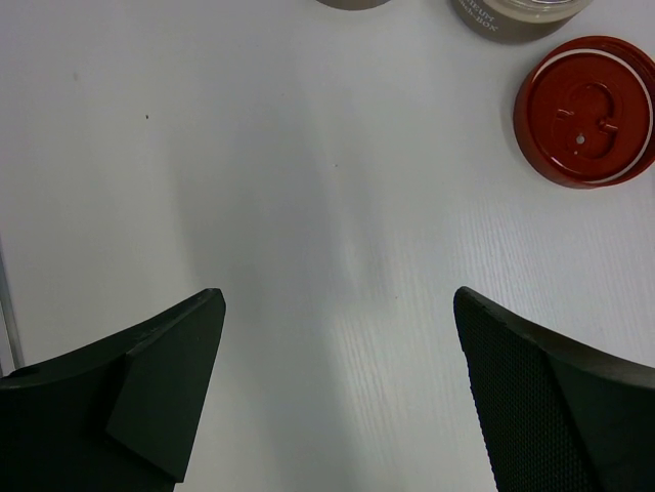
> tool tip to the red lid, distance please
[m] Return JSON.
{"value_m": 0.289}
